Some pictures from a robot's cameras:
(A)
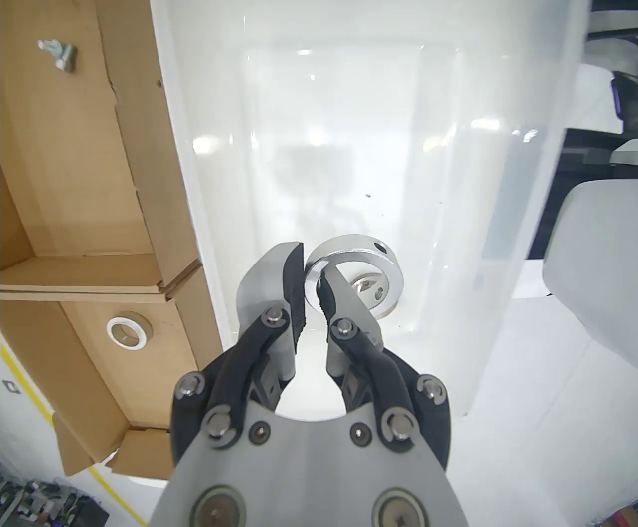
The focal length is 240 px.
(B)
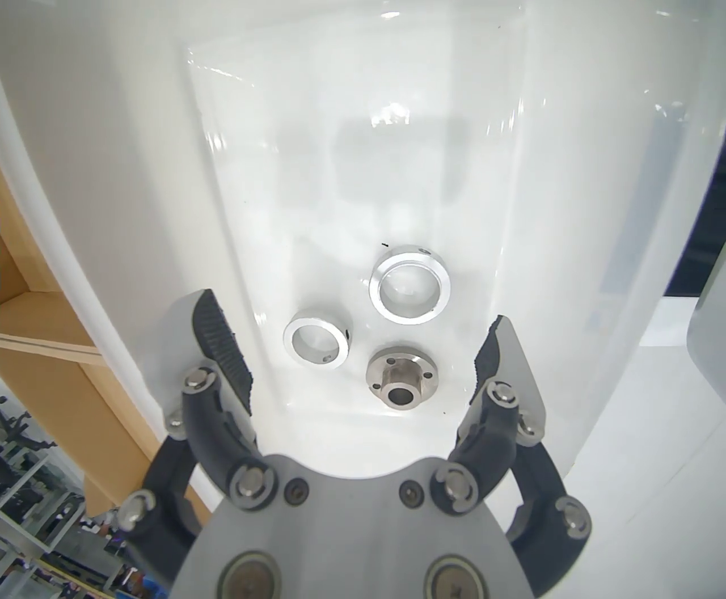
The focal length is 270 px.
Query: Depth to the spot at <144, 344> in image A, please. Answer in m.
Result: It's 0.283 metres away.
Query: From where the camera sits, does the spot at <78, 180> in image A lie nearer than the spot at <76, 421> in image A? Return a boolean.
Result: True
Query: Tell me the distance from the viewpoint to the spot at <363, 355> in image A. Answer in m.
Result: 0.081 metres from the camera.
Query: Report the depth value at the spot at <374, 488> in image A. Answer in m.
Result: Its depth is about 0.049 metres.
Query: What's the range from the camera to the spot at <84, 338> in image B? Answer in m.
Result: Depth: 0.174 metres.
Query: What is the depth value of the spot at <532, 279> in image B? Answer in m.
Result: I'd estimate 0.166 metres.
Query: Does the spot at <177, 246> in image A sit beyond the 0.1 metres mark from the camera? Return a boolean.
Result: True
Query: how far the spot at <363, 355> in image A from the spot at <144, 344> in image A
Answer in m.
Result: 0.307 metres or so.
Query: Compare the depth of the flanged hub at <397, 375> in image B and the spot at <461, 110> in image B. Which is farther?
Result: I think the flanged hub at <397, 375> in image B.
